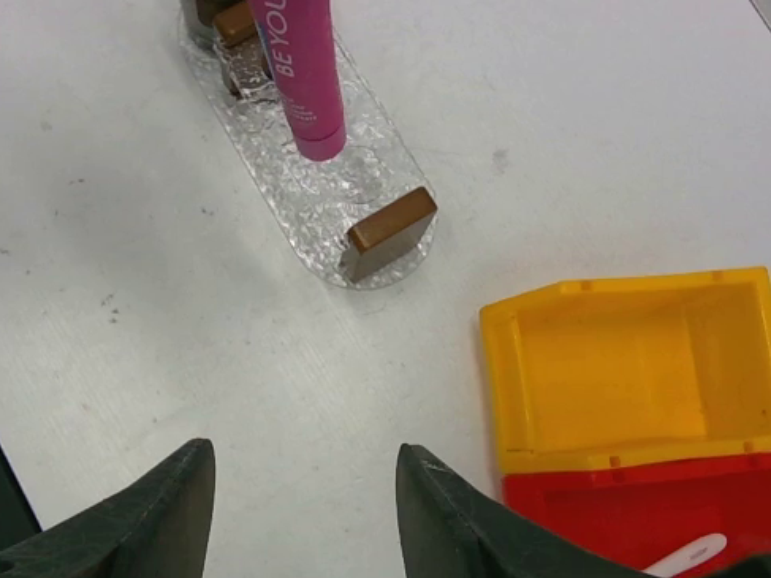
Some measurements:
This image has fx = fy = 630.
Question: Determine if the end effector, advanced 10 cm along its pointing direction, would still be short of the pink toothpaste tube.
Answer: Yes

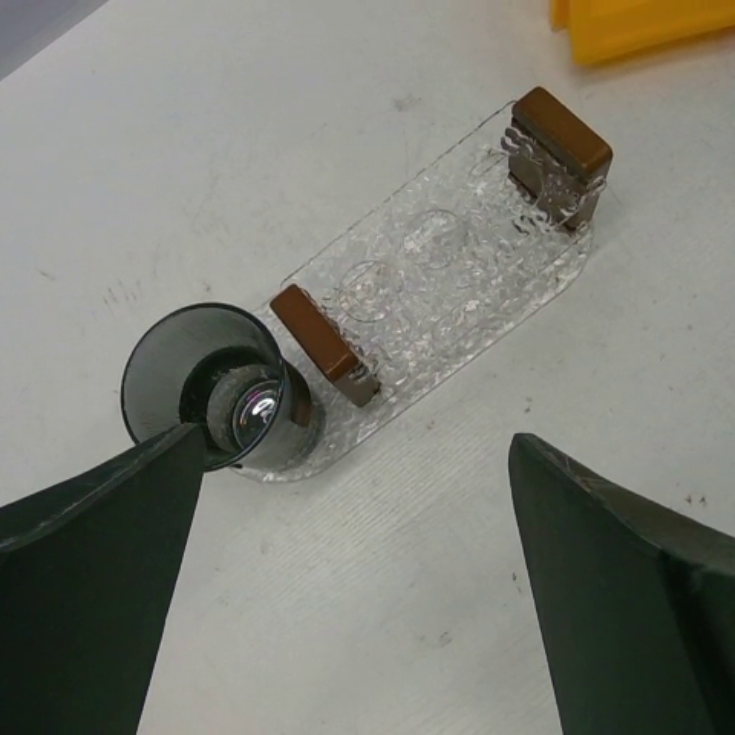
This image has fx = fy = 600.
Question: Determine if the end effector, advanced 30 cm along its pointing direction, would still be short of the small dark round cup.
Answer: No

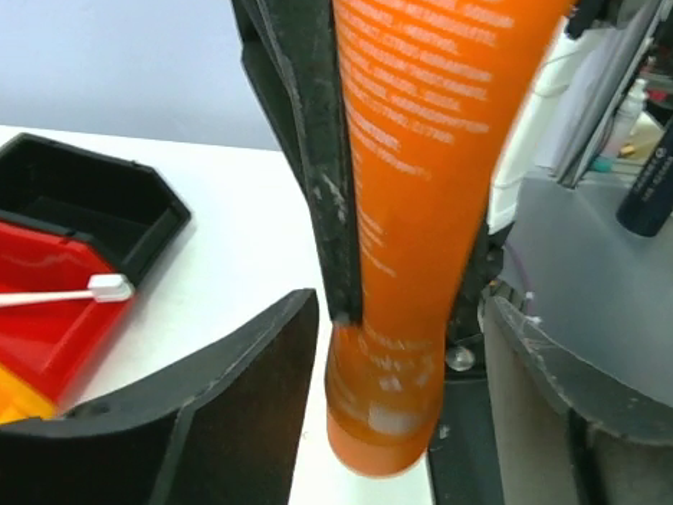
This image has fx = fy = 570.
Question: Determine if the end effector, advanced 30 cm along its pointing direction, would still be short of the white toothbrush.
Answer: No

